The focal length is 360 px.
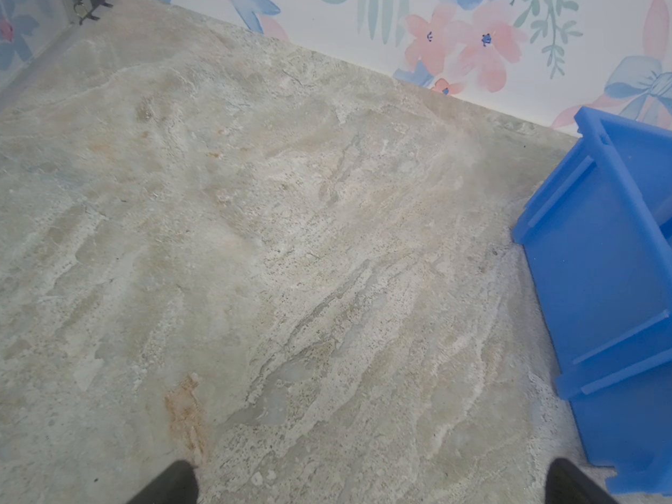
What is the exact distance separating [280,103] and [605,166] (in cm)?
29.9

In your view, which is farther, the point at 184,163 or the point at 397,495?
the point at 184,163

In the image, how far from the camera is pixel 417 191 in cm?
35.4

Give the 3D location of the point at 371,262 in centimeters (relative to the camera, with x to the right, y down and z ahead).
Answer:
(3.1, 0.9, 29.8)

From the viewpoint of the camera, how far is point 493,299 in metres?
0.295

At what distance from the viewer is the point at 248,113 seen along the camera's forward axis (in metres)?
0.370

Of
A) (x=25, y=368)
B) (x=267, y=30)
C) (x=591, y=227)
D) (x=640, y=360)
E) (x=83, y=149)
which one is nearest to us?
(x=640, y=360)

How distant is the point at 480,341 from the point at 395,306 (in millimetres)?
72

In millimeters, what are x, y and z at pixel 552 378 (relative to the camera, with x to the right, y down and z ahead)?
(170, 93, 262)

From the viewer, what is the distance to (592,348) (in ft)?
0.766

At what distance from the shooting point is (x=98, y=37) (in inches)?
15.42

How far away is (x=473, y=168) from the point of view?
1.271 feet

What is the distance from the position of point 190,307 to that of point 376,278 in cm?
13.5

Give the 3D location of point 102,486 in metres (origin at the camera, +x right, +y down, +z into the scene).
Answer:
(-0.117, 0.112, 0.190)

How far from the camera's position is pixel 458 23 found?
429 mm

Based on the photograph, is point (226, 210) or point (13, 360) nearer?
point (13, 360)

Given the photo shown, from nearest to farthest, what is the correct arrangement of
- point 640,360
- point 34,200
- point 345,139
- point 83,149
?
point 640,360
point 34,200
point 83,149
point 345,139

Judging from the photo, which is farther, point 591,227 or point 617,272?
point 591,227

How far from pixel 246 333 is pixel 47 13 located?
0.424m

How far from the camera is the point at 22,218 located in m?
0.270

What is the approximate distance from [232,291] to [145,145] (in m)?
0.151

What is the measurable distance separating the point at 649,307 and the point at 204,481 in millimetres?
269

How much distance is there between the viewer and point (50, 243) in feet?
0.863
